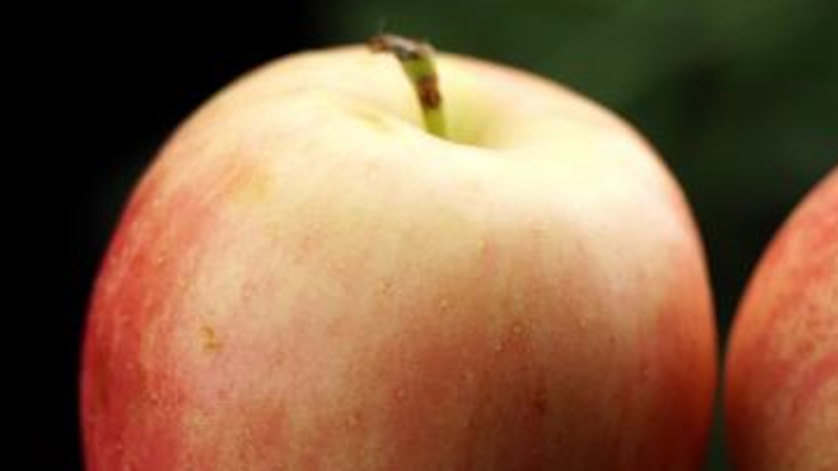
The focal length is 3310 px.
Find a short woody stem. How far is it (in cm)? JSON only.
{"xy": [416, 75], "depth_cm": 36.7}
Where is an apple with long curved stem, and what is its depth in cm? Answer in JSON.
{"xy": [395, 383], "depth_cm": 34.5}
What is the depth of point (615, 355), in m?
0.355
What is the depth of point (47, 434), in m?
0.469
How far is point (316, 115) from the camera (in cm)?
36.0
